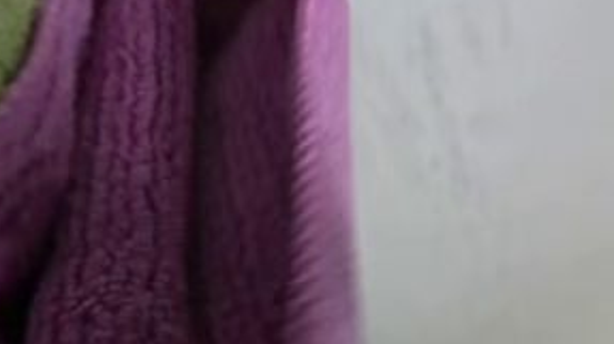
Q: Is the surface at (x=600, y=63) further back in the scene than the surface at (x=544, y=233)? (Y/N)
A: N
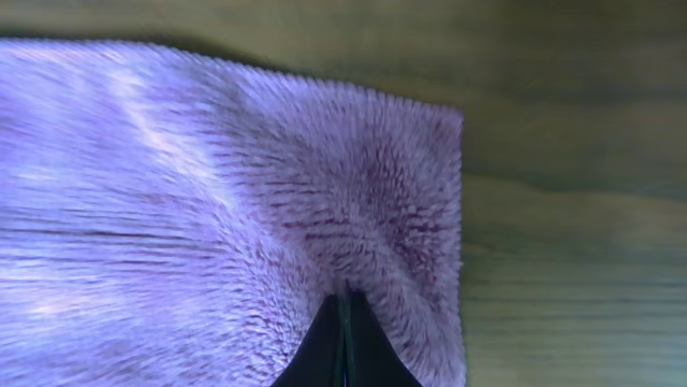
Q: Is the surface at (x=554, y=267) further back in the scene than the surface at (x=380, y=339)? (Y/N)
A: Y
